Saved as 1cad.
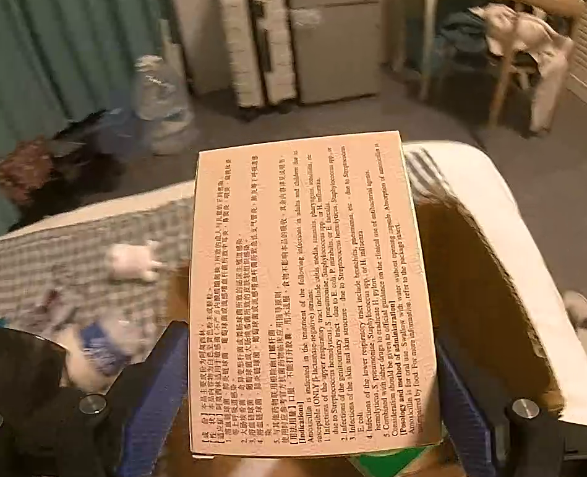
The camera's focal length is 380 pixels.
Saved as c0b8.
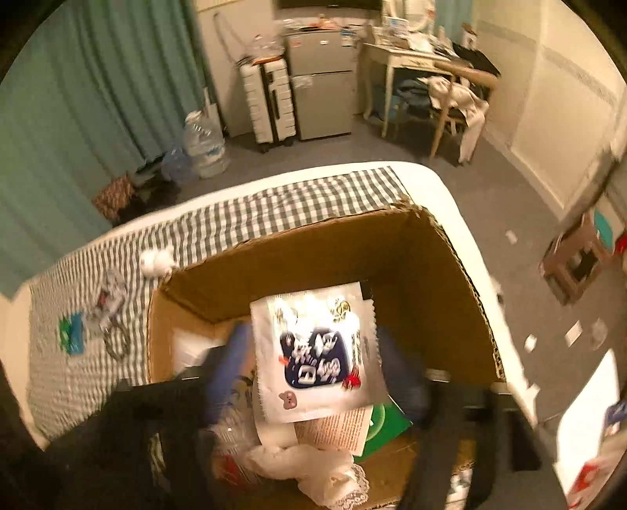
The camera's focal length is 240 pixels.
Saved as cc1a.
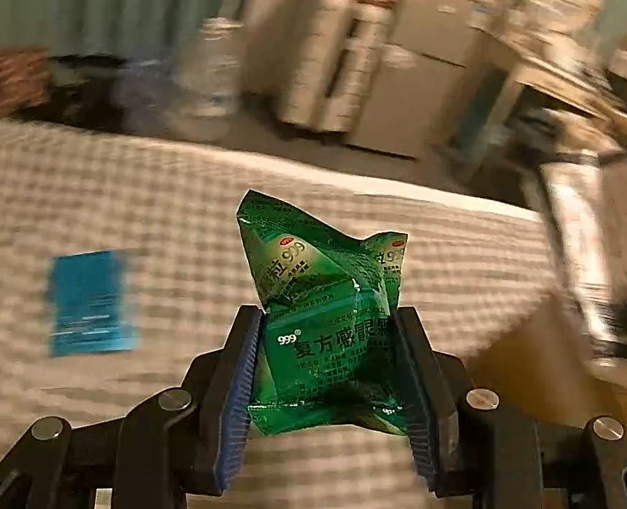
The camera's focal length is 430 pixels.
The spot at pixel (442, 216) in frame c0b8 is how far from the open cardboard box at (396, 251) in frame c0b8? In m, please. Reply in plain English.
Around 0.177 m.
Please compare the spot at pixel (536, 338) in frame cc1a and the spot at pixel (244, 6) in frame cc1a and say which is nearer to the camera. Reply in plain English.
the spot at pixel (536, 338) in frame cc1a
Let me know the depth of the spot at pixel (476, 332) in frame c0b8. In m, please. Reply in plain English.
Estimated at 0.167 m.
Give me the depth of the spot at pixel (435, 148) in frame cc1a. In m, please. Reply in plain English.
It's about 2.008 m away.
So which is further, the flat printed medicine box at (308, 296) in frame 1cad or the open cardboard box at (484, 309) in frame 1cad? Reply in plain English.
My answer is the open cardboard box.
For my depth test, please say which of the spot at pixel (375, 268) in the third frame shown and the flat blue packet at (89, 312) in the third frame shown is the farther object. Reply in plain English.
My answer is the flat blue packet at (89, 312) in the third frame shown.
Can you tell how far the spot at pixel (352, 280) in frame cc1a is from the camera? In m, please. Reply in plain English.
Roughly 0.124 m from the viewpoint.
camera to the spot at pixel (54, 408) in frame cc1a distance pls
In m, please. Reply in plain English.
I'd say 0.259 m.
